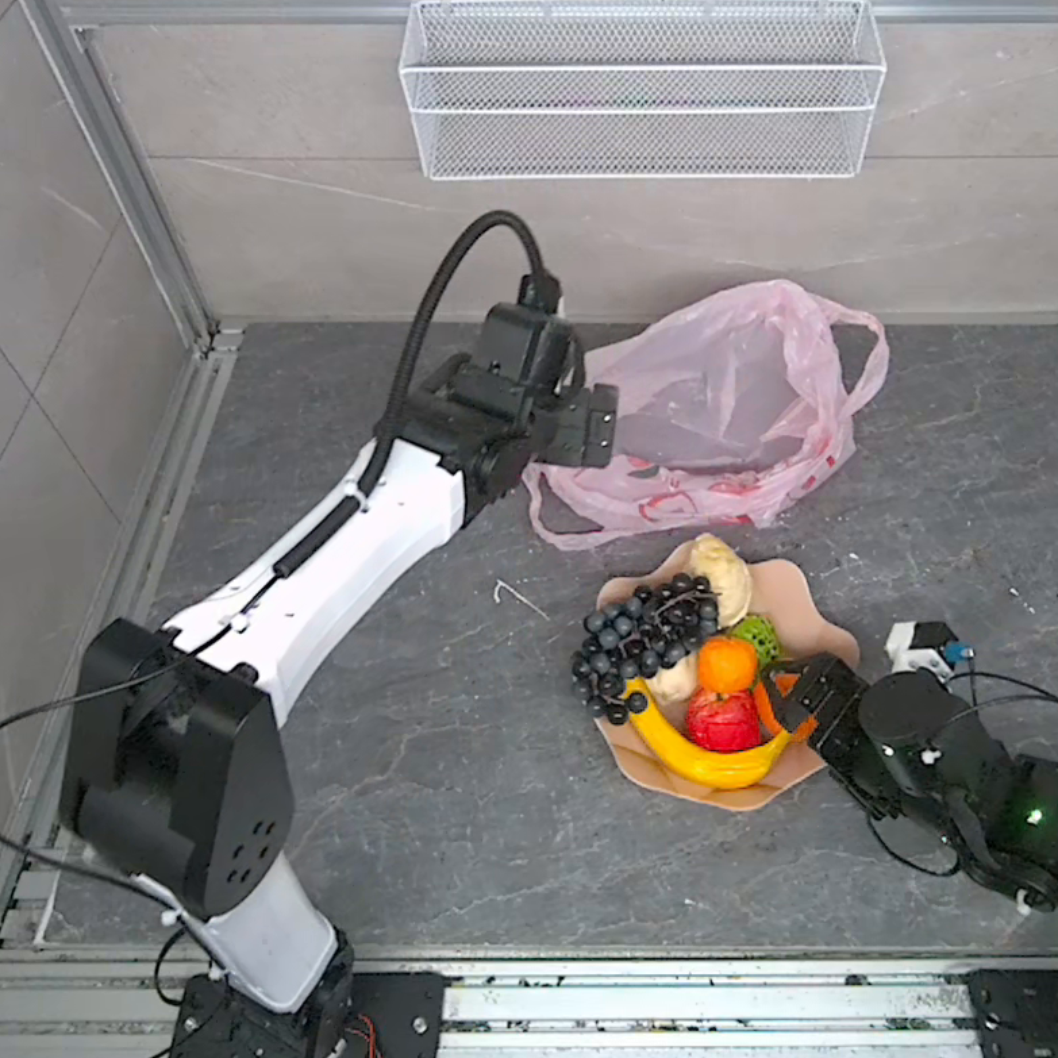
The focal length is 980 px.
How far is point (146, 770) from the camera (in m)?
0.473
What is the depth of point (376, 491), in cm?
55.8
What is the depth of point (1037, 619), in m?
0.980
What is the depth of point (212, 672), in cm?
46.1
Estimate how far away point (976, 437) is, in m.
1.123
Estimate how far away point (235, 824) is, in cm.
45.7
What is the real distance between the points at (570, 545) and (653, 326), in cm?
24.1
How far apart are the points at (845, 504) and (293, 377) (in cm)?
66.2
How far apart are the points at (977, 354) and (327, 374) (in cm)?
79.0
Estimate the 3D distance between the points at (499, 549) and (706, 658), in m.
0.276
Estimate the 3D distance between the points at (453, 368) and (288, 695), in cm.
25.6
